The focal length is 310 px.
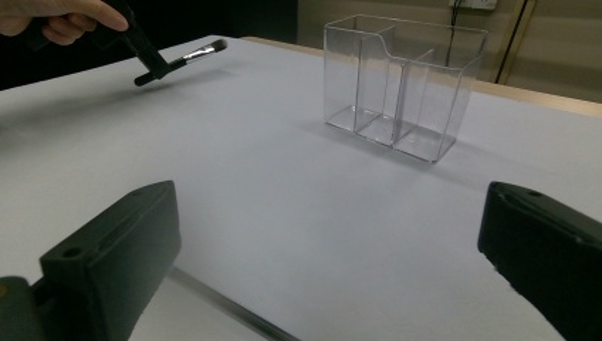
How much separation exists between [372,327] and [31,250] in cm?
22.9

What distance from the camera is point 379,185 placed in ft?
0.831

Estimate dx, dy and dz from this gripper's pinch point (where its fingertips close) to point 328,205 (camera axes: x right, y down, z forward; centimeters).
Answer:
(1.3, 2.1, 12.5)

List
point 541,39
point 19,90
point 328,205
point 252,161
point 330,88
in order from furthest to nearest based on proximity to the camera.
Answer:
point 541,39 → point 19,90 → point 330,88 → point 252,161 → point 328,205

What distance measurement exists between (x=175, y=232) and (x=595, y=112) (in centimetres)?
50.2

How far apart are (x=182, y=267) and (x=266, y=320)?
66 millimetres

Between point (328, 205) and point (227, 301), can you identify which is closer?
point (227, 301)

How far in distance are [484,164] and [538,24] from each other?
1277 millimetres

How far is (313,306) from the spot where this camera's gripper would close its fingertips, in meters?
0.092

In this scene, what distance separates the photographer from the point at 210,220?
22.8 centimetres

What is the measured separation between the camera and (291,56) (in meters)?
0.535

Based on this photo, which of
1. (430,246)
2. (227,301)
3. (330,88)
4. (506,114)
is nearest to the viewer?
(227,301)

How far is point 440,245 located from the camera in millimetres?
203

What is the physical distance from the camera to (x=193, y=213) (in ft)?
0.771

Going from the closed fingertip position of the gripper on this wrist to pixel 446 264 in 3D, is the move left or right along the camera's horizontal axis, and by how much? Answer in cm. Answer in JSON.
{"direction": "right", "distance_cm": 8.2}

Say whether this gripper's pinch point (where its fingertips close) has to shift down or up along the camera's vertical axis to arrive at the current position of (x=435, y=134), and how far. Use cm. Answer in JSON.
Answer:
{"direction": "up", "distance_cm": 3.6}

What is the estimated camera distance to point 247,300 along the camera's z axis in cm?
17.7

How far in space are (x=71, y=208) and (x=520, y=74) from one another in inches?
61.61

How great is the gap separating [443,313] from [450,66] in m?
0.211

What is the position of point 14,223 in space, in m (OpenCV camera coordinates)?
(-0.215, 0.041, 0.231)

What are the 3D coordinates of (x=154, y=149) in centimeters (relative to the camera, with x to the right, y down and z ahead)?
(-14.7, -2.0, 30.9)

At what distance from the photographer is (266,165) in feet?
0.920

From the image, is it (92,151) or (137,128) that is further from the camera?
(137,128)

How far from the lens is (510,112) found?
0.346 meters

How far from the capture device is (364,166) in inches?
10.79

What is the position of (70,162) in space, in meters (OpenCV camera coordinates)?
(-0.222, -0.007, 0.295)

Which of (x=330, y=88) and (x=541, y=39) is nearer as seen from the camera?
(x=330, y=88)
